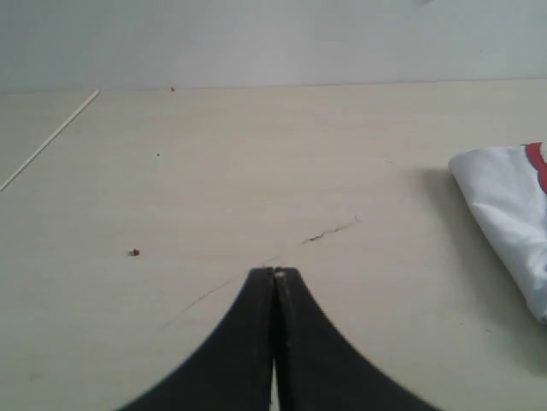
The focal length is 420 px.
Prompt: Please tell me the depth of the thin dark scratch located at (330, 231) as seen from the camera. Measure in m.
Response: 0.386

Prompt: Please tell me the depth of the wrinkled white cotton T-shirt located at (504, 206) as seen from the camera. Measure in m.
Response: 0.370

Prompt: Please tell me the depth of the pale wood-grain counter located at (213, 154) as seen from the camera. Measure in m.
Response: 0.511

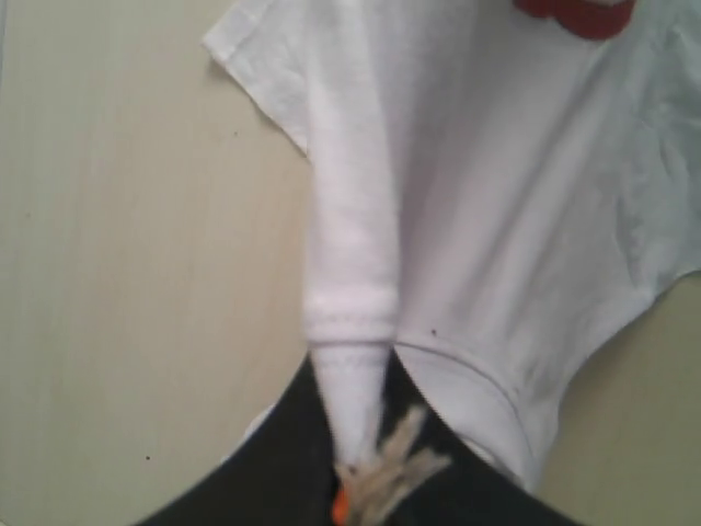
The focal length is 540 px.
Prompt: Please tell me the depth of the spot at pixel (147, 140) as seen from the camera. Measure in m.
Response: 0.397

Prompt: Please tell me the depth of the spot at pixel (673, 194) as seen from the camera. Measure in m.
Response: 0.279

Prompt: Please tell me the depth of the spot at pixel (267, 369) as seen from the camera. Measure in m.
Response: 0.387

